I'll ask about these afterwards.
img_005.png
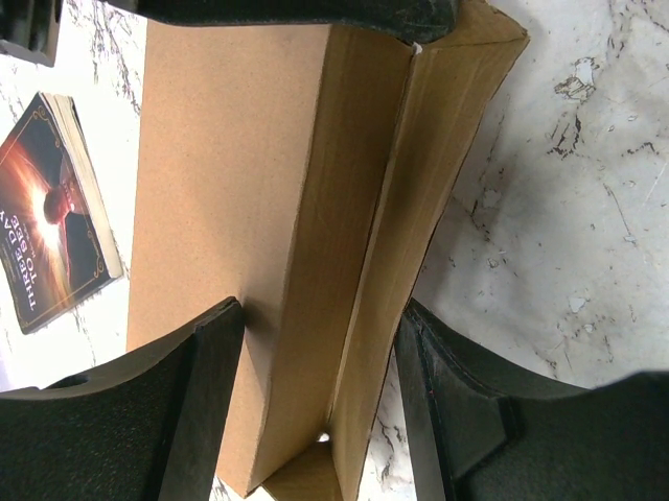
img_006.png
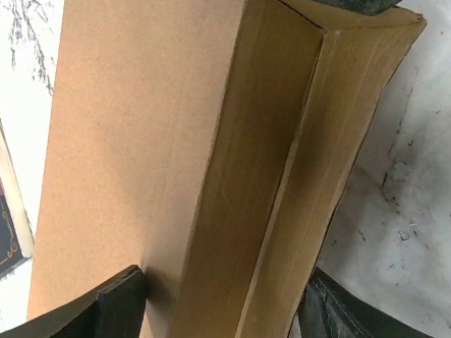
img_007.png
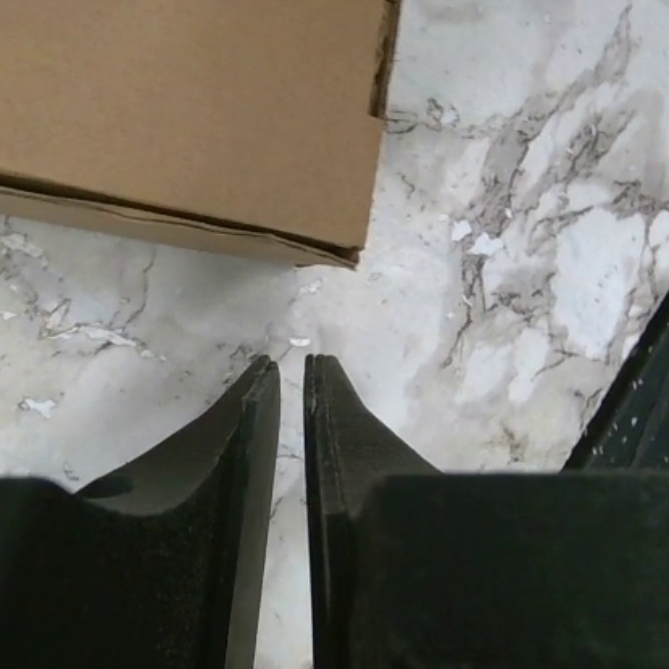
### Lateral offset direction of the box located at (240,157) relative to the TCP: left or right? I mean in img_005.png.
To center on the box located at (240,157), the arm must translate left.

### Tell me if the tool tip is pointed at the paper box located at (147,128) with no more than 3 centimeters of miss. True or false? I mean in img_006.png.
False.

